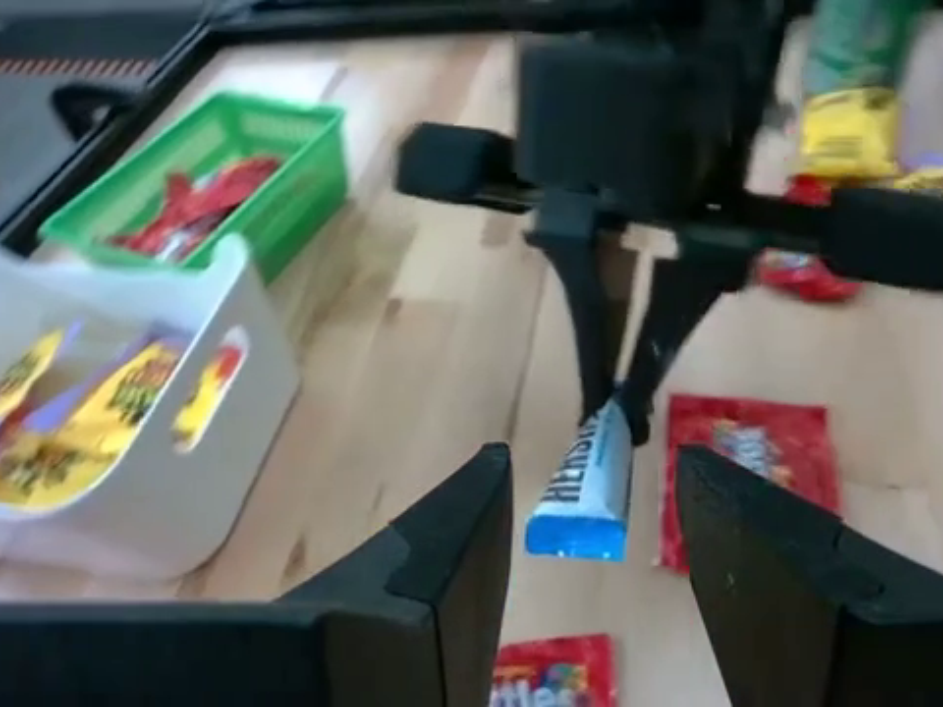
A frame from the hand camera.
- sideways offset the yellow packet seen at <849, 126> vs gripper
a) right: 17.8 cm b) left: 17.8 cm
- a
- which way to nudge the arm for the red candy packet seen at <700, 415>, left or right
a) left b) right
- b
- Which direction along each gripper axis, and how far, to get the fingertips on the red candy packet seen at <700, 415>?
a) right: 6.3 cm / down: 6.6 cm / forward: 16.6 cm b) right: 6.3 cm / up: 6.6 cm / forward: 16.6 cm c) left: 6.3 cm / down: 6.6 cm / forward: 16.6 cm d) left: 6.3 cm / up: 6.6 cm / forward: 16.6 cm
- a
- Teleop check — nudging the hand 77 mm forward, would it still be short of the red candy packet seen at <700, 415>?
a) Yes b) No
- a
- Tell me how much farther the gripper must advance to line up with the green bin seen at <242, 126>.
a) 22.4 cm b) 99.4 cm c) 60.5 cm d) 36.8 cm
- d
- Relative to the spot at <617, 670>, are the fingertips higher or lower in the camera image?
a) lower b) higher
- b
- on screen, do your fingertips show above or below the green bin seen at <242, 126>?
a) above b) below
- b
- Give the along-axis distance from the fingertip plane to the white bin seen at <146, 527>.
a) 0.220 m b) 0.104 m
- b
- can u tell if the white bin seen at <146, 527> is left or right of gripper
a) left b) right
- a
